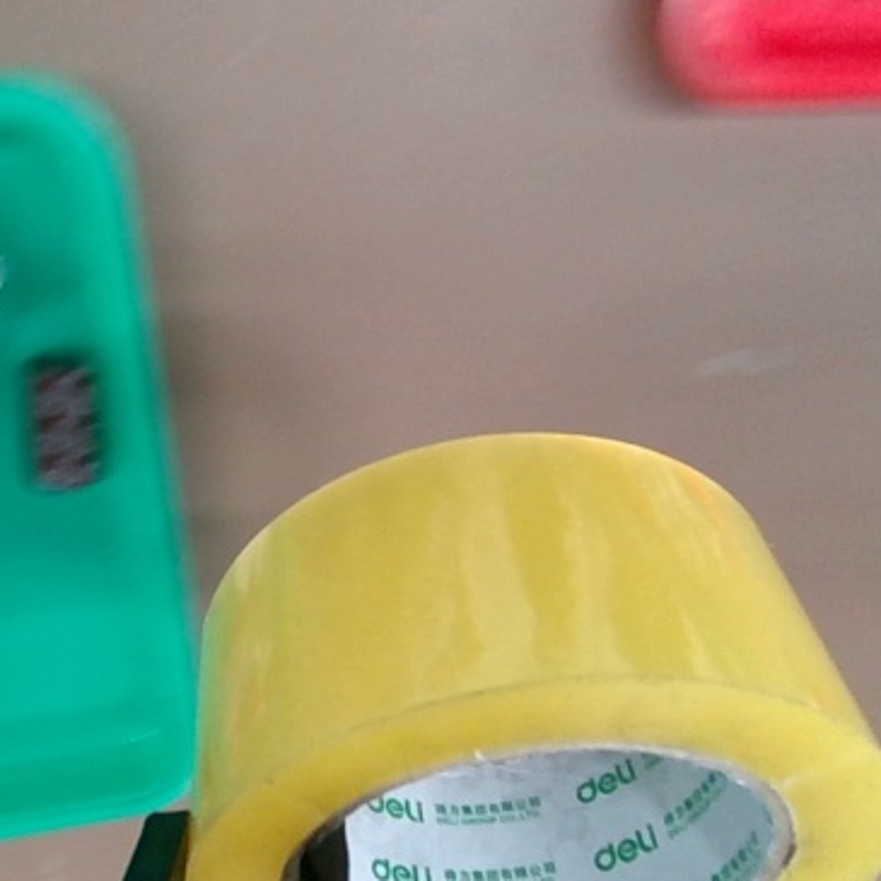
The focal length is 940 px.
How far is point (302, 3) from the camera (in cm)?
34.9
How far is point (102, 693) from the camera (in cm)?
46.2
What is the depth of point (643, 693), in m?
0.110
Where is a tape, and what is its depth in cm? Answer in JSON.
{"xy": [520, 657], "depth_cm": 11.2}
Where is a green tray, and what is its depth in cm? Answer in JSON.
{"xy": [15, 611], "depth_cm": 43.4}
